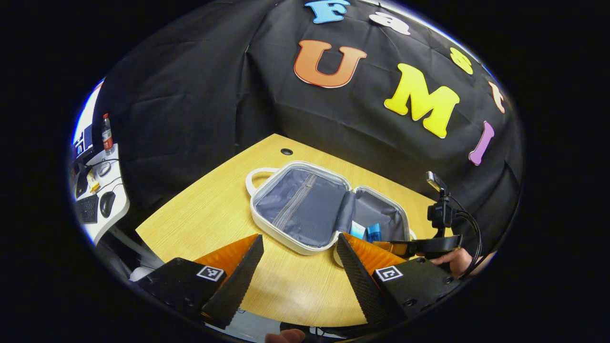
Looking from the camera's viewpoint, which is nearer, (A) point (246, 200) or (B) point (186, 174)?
(A) point (246, 200)

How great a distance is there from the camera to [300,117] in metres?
0.637

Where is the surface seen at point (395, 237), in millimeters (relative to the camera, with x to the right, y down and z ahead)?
(259, 207, 337)

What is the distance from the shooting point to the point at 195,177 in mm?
662

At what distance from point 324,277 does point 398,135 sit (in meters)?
0.647

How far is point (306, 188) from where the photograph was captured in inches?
15.52

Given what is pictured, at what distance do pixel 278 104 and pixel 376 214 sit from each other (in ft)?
2.121

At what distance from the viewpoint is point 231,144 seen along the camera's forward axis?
2.401ft

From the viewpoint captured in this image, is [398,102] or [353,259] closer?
[353,259]

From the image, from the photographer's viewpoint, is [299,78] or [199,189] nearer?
[199,189]

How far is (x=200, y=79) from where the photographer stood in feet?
1.305

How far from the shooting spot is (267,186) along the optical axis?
1.101 feet

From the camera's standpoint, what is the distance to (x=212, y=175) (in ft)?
1.261

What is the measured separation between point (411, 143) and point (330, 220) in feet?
1.813

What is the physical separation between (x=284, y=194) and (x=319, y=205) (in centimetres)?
9.1

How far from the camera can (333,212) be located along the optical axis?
0.350 metres

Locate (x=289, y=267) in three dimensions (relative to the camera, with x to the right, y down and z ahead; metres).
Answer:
(-0.030, 0.219, 0.252)

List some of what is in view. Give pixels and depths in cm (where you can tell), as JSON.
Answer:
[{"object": "white suitcase", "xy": [267, 229], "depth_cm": 28.2}, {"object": "wooden table", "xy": [209, 219], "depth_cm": 28.0}, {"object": "white side desk", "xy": [112, 216]}]
